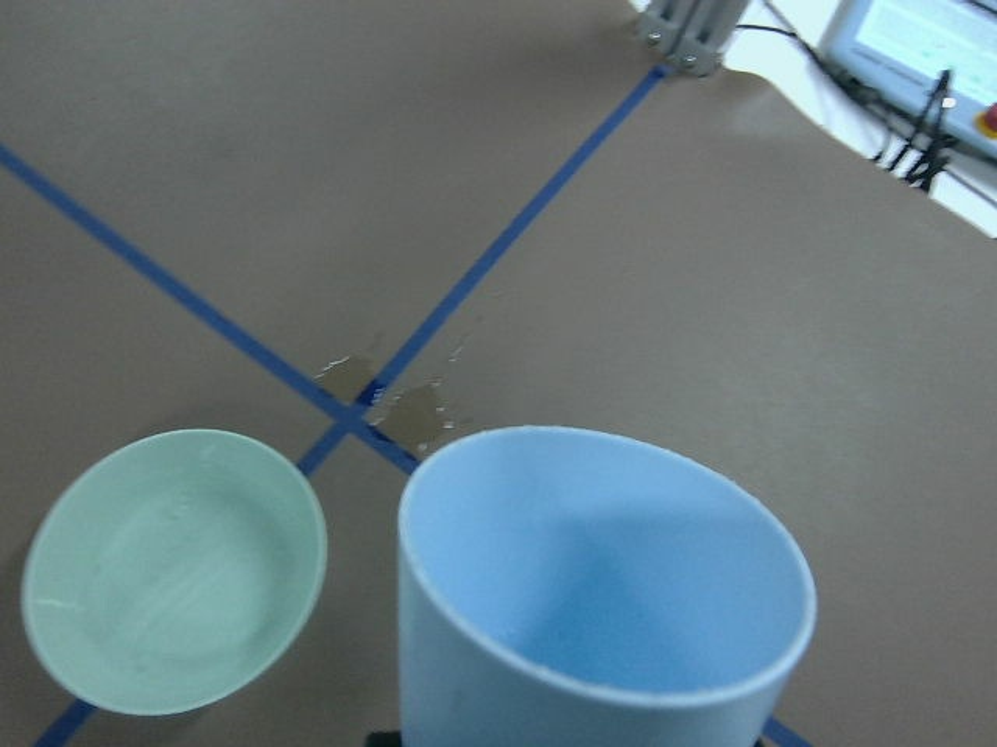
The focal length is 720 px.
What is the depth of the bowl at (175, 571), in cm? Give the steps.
Real span ≈ 12.6 cm
Edge pixels: (80, 478), (267, 665)
Span in pixels = √((267 − 80)² + (665 − 478)²) = 264 px
Depth = focal length × real span ÷ span in pixels = 720 × 12.6 ÷ 264 = 34.4 cm
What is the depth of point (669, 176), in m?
0.537
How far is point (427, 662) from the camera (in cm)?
11.2
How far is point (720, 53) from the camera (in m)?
0.584
